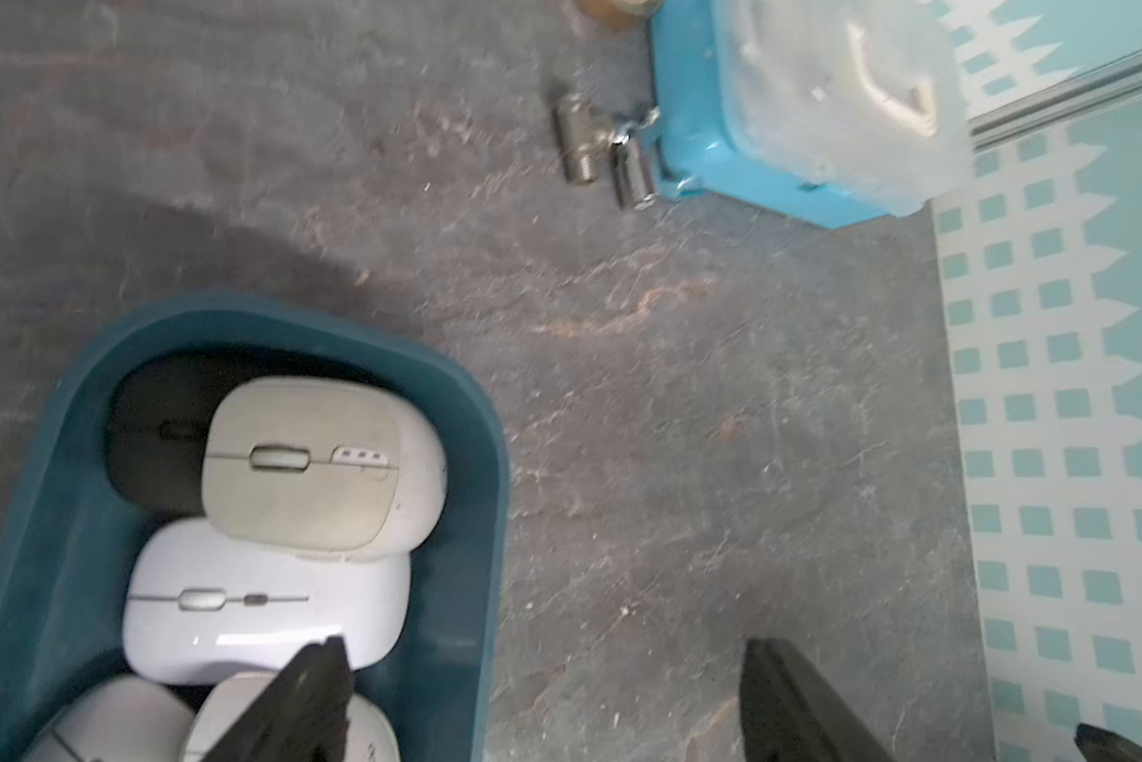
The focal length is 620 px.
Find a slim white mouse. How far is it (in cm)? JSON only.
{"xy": [225, 603], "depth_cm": 23.7}
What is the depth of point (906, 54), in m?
0.475
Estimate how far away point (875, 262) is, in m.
0.661
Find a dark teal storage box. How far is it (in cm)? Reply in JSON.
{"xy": [40, 645], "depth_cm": 21.9}
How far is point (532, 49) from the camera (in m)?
0.417
